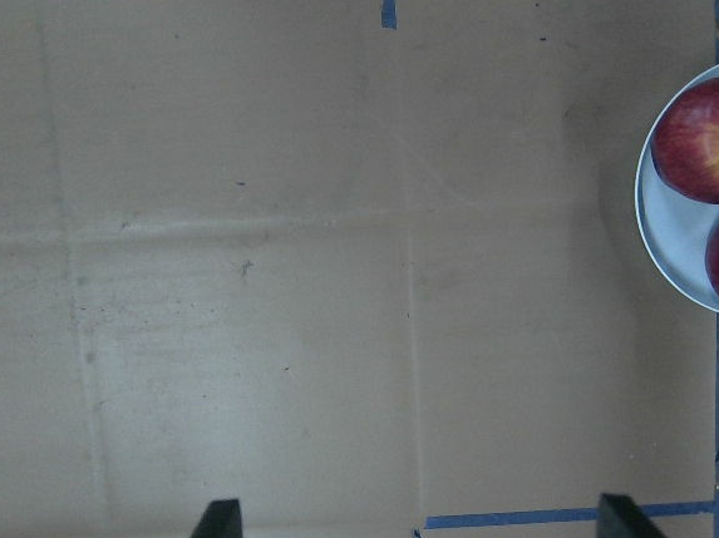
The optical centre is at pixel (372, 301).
- Where in 3D space is the apple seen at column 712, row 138, relative to the camera? Use the camera axes x forward, y right, z down and give the answer in millimetres.
= (351, 205, -98)
